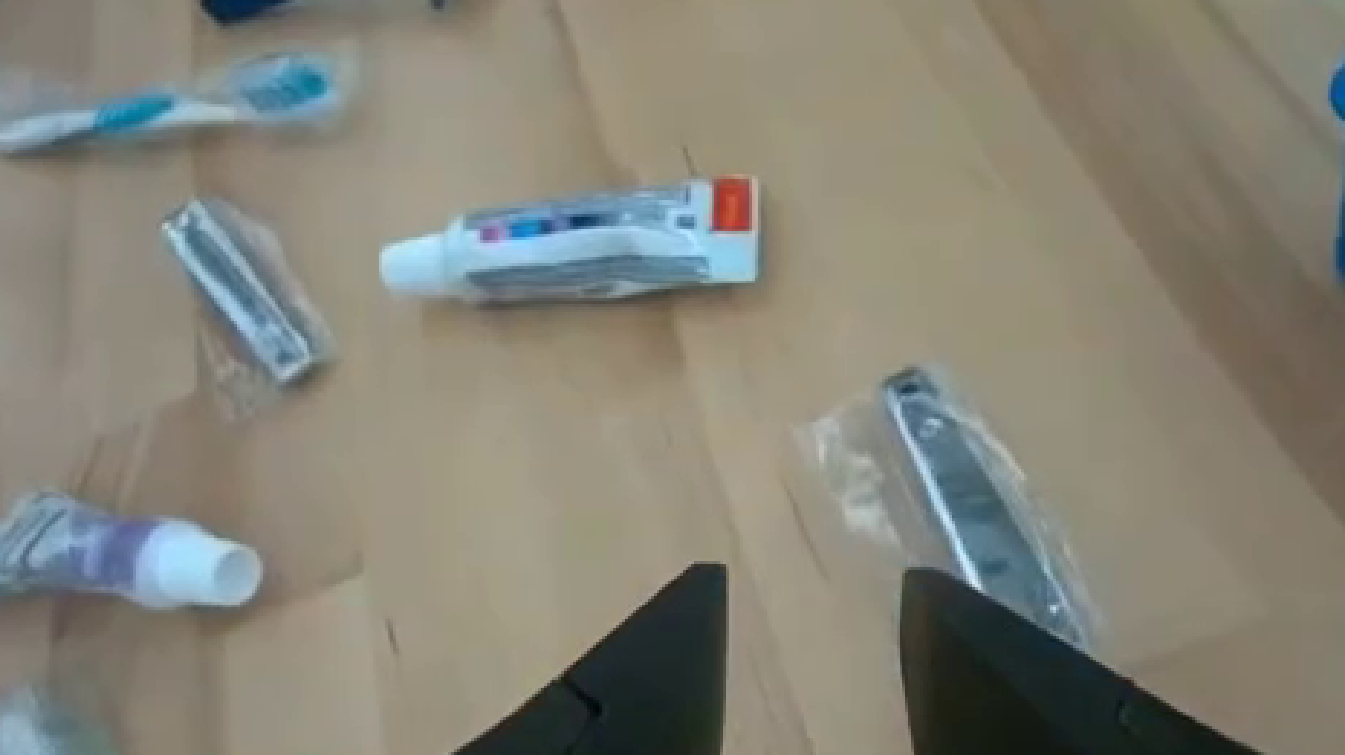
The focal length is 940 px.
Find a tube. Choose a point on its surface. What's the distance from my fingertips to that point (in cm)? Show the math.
Where the fingertips would meet: at (835, 598), depth: about 10.9 cm
Tube: at (582, 238), depth: about 23.5 cm
Forward = object depth - fingertip depth = 23.5 - 10.9 = 12.6 cm
Right of the fingertips: about -5.1 cm
Down from the fingertips: about -6.8 cm
Straight-line distance = sqrt(forward^2 + right^2 + down^2) = sqrt(12.6^2 + (-5.1)^2 + (-6.8)^2) = 15.2 cm
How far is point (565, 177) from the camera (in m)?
0.272
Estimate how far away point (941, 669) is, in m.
0.090
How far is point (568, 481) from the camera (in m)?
0.228
